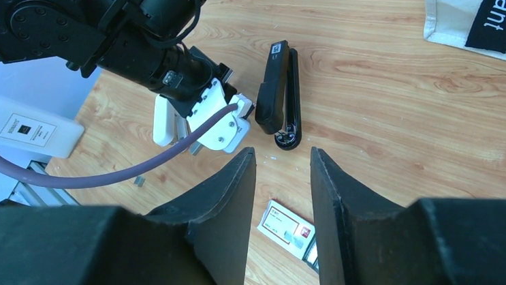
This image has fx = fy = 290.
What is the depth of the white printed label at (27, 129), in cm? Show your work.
Physical size: about 4.7 cm
Endpoints: (24, 142), (31, 118)
Apparent size = sqrt((31 - 24)^2 + (142 - 118)^2) = 25 px
Depth = focal length * physical size / apparent size = 290 * 4.7 / 25 = 54.5 cm
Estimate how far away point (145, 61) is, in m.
0.288
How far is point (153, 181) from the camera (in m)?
0.471
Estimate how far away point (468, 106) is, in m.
0.307
